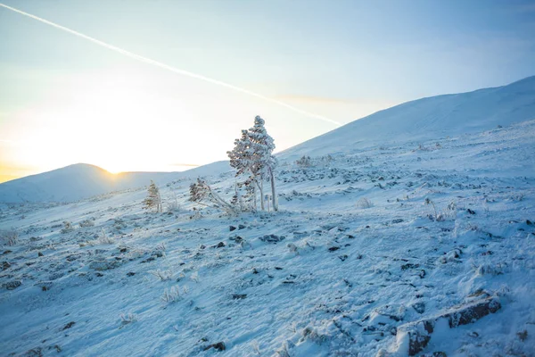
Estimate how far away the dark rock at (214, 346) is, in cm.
430.9
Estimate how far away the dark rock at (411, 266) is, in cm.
553.1
